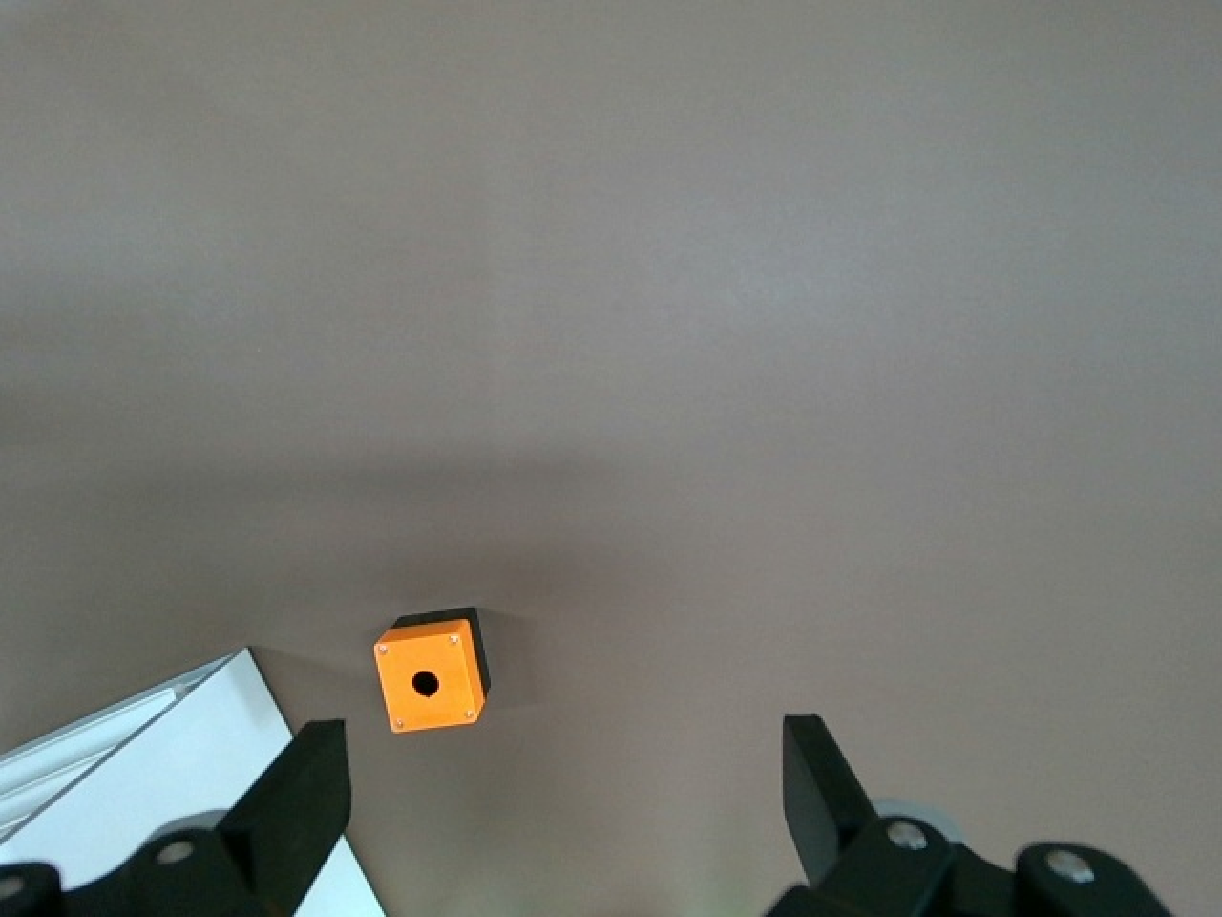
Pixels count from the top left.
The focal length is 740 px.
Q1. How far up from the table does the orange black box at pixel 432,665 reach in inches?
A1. Roughly 2.3 inches

